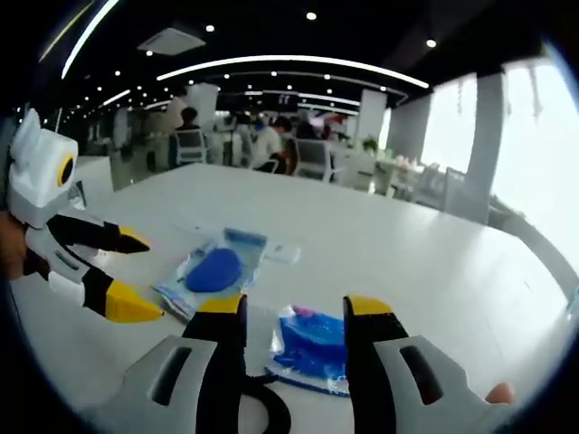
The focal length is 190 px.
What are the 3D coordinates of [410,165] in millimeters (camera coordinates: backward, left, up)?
(-2628, -1893, 765)

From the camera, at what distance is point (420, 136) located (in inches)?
135.60

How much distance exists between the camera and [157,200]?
1.692ft

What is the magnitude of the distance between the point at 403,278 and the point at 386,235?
0.585 feet

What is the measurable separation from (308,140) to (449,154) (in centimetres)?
252.2

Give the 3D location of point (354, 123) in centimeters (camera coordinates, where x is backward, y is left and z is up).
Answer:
(-509.2, -182.0, 268.3)

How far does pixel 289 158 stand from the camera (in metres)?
2.389

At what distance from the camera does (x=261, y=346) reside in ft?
0.632

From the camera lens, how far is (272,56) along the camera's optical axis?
2974 millimetres

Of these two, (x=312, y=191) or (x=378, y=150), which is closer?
(x=312, y=191)

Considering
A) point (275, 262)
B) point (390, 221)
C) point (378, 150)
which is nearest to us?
point (275, 262)

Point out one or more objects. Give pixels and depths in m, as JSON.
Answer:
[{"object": "smaller blue-and-pink packet", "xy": [309, 348], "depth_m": 0.177}]

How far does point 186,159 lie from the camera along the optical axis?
8.049 feet

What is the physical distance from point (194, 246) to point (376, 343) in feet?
1.233

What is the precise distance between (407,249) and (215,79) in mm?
6396

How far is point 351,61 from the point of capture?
2810 mm

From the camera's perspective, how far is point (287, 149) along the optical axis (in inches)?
94.33
